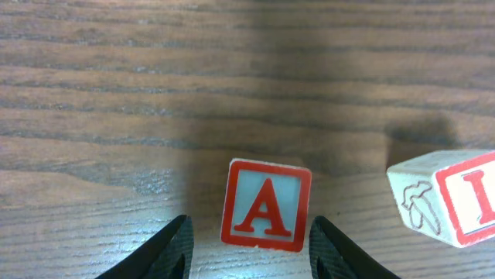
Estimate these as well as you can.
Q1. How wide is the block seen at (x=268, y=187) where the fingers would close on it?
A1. 0.028 m

